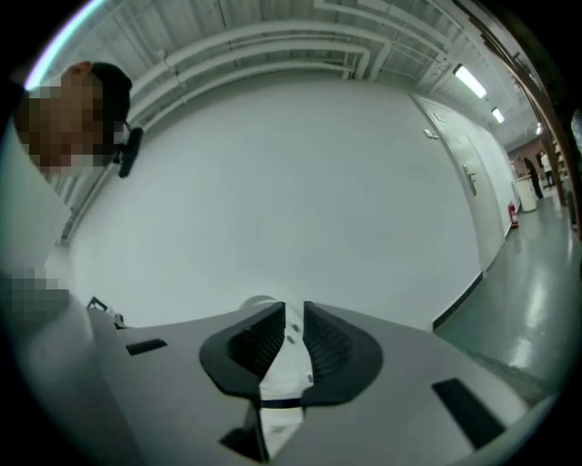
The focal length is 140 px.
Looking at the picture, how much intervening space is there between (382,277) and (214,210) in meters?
1.007

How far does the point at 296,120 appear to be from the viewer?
30.88 inches

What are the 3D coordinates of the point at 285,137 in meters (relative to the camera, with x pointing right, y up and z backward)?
(-0.047, 0.598, -0.763)

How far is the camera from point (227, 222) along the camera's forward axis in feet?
2.274

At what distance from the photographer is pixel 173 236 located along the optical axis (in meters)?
0.681

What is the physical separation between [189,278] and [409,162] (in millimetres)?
1643

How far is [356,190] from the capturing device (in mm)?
725

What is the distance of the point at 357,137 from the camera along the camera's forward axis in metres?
0.777

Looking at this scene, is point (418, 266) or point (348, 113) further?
point (348, 113)

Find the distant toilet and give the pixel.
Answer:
(258, 301)

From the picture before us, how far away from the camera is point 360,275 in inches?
26.24

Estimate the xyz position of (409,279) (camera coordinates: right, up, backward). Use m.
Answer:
(0.709, -0.286, -0.669)

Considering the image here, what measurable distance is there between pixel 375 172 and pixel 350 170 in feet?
0.563

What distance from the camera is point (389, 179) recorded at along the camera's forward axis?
74.3 centimetres

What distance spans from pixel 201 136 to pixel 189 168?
273mm

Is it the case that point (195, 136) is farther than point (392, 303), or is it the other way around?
point (195, 136)

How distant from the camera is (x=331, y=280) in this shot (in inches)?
26.01
